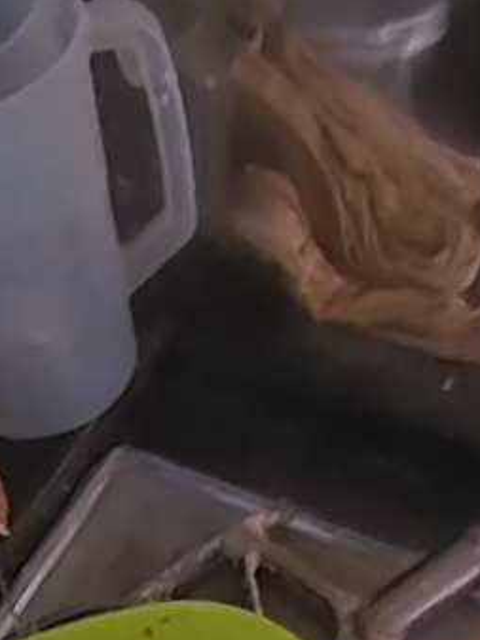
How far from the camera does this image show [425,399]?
0.712 meters

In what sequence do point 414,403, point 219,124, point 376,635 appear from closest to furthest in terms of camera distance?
point 376,635
point 219,124
point 414,403

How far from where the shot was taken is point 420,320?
726 mm

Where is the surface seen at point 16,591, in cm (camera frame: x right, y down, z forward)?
(-14.0, 16.9, 65.0)

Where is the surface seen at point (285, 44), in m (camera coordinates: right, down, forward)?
(0.030, -0.182, 0.750)

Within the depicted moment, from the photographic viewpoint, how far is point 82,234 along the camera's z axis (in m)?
0.621

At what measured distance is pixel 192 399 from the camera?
0.789m

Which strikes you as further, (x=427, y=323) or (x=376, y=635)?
(x=427, y=323)

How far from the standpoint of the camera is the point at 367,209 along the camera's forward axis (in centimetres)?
75.4

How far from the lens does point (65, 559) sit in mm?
689

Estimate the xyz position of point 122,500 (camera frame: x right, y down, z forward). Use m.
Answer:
(-0.080, 0.122, 0.720)

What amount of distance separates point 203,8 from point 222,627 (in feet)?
1.119

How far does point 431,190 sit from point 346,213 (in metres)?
0.064

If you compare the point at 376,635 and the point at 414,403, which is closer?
the point at 376,635

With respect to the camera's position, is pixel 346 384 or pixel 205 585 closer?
pixel 205 585

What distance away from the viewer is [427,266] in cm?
74.2

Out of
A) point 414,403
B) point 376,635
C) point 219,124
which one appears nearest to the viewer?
point 376,635

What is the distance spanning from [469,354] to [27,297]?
11.73 inches

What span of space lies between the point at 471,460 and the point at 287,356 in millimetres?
140

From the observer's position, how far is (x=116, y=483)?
0.724 metres

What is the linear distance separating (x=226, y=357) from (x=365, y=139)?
6.89 inches

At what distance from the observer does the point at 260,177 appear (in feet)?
2.247

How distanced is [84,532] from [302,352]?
0.189 m
